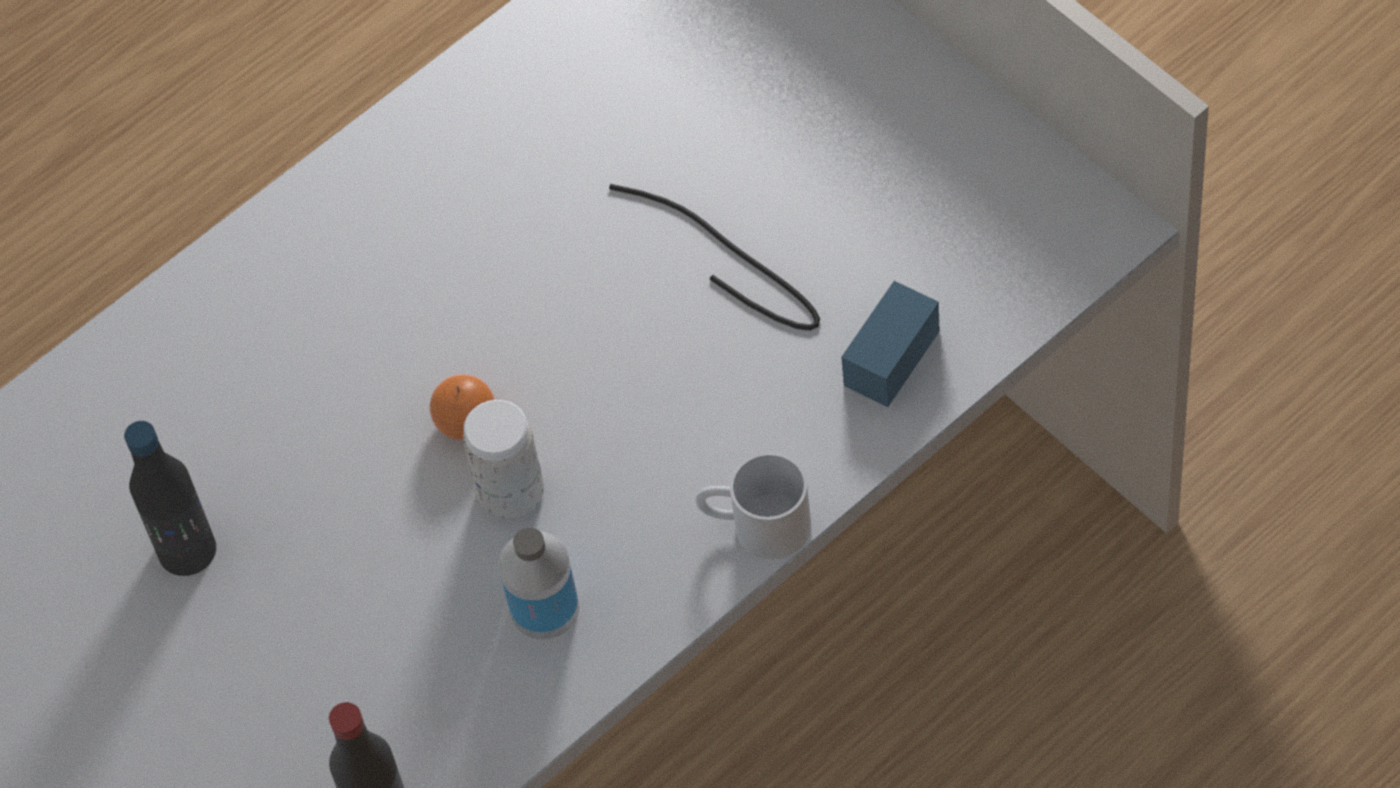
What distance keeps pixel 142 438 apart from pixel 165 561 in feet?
0.683

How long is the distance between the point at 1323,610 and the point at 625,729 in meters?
0.825

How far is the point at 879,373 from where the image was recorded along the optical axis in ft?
11.986

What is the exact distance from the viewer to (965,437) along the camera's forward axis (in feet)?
14.456

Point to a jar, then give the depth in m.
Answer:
(503, 459), 3.564 m

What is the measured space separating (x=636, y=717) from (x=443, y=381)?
0.701m

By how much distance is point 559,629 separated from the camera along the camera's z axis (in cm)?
358.3

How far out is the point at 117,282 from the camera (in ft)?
15.151

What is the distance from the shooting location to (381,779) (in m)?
3.371

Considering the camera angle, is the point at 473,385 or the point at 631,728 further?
the point at 631,728

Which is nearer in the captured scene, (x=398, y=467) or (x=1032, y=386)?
(x=398, y=467)

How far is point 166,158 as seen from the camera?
4.712m

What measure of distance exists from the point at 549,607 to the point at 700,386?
0.322 metres

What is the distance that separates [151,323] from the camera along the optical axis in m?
3.819

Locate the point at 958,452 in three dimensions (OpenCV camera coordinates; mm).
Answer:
(312, 71, 4396)

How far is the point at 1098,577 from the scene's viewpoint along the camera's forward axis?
4294mm

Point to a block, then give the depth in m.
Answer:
[890, 343], 3.671 m

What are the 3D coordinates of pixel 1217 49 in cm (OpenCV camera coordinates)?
(66.3, -44.1, 467.3)

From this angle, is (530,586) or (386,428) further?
(386,428)
